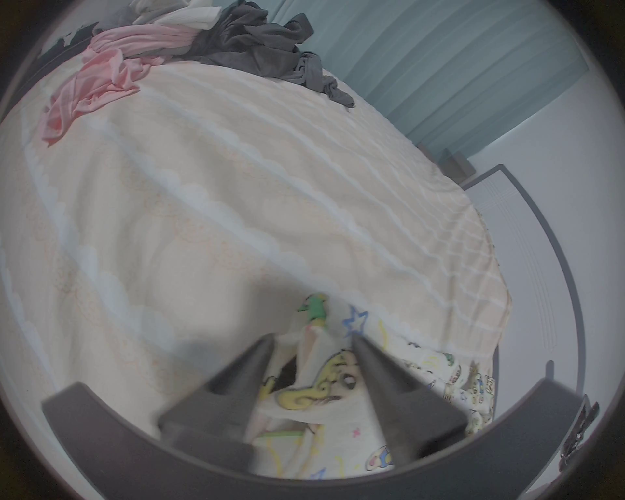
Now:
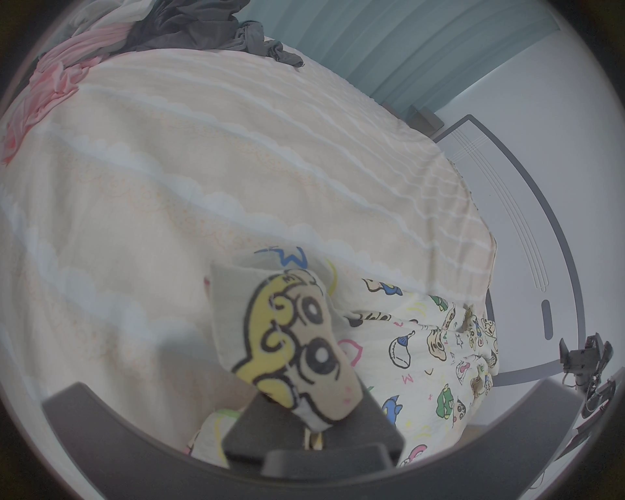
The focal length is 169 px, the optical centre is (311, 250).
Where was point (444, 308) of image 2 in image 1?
[453, 363]
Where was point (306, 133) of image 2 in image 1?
[358, 192]
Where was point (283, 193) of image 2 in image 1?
[339, 258]
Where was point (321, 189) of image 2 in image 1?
[367, 254]
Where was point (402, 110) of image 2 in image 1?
[436, 153]
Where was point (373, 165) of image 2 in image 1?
[410, 224]
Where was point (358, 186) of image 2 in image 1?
[396, 248]
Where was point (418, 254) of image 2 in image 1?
[437, 313]
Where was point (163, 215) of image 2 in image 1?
[244, 272]
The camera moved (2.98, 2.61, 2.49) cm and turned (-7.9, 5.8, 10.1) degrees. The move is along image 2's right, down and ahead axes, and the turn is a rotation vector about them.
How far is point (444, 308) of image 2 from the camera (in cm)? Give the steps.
Match in image 1: (453, 363)
Lens distortion: too large to triangulate
Depth by eye ≈ 17.3 cm
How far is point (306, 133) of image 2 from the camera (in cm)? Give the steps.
Match in image 1: (358, 192)
Lens distortion: too large to triangulate
Depth by eye ≈ 17.3 cm
